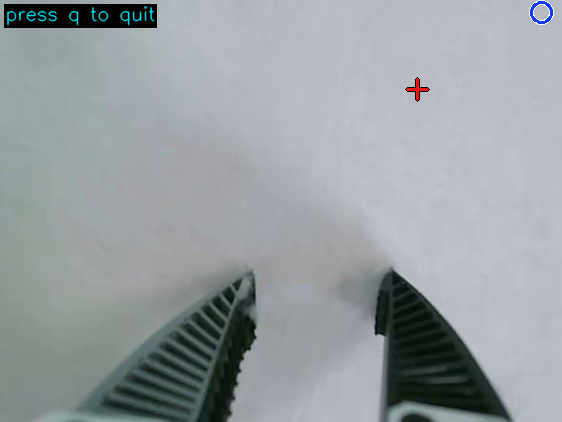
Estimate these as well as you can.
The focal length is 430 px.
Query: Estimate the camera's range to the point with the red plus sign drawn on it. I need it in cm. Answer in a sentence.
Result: The z-distance from the camera to the point with the red plus sign drawn on it is 12 centimetres.
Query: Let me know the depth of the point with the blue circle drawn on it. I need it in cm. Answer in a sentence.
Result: The depth of the point with the blue circle drawn on it is 12 centimetres.
